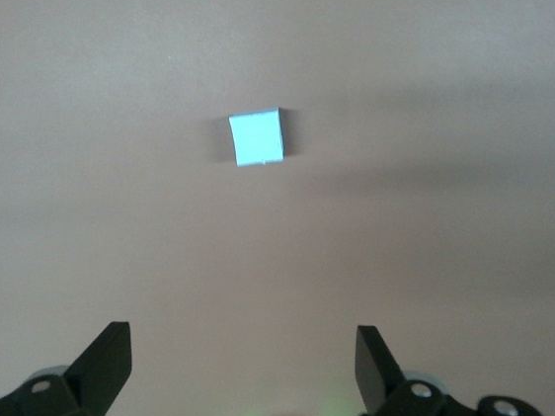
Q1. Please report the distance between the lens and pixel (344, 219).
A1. ~55.0 cm

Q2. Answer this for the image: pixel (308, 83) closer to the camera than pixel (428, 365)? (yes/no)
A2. Yes

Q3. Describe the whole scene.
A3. The camera looks down at a plain, greyish-beige surface with soft shadows on it. A single light blue block sits in the upper part of the view. Two black gripper fingers reach in from the bottom left and bottom right, with nothing held between them.

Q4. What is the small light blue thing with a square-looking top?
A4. A light blue block

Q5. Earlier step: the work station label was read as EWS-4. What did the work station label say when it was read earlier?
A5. EWS-4

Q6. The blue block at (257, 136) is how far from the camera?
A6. ~48.2 cm

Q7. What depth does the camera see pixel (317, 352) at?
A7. ~62.2 cm

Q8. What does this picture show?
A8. A small light blue block sits on a plain greyish surface, with two black gripper fingers at the bottom of the view.

